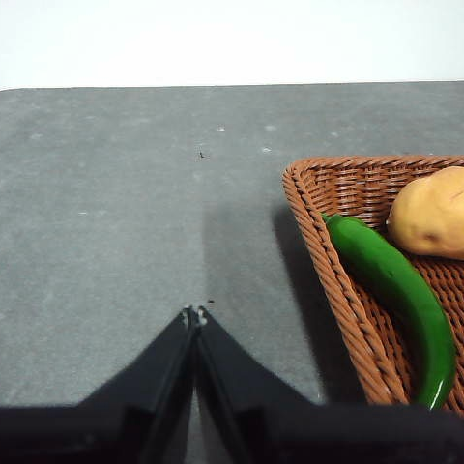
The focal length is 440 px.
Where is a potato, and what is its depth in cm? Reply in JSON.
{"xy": [446, 212], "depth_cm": 28.9}
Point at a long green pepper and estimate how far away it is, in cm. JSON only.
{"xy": [393, 290], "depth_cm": 26.2}
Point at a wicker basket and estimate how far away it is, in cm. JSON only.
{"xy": [341, 280], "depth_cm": 23.6}
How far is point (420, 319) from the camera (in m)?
0.24
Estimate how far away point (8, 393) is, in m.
0.24
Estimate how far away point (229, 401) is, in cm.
7.9
